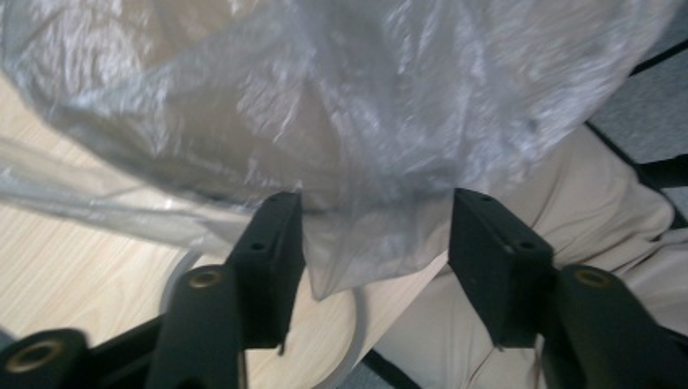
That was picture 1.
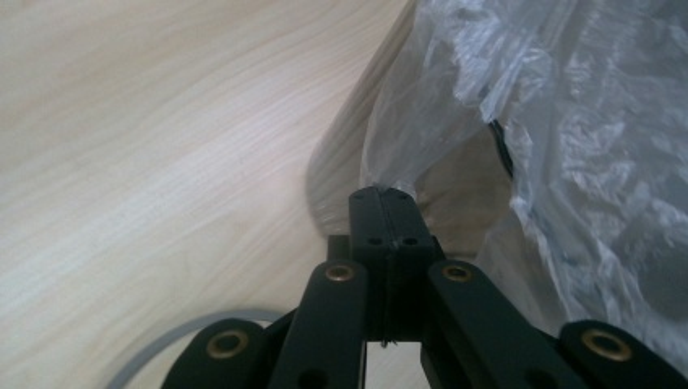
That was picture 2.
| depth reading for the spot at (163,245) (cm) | 28.4 |
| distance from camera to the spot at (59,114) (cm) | 27.4 |
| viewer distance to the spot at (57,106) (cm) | 27.5 |
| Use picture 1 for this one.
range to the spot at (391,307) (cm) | 37.8 |
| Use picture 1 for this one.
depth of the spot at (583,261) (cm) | 42.7 |
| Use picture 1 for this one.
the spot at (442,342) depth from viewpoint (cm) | 42.6 |
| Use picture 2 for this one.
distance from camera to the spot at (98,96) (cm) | 28.6 |
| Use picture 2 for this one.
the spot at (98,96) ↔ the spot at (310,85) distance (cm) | 18.4 |
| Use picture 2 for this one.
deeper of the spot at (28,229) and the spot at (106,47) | spot at (106,47) |
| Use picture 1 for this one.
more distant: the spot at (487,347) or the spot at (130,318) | spot at (487,347) |
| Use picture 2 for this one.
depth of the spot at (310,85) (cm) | 35.3 |
